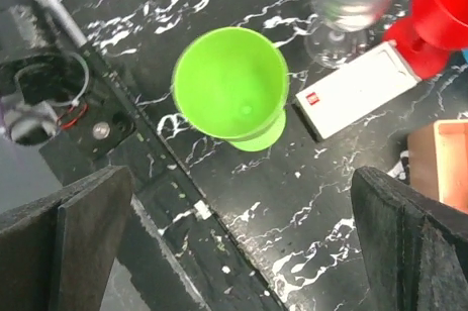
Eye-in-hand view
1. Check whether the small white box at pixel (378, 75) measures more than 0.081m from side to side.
No.
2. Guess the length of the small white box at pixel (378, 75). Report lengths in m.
Approximately 0.115m.
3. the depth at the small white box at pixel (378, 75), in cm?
Approximately 41.0cm.
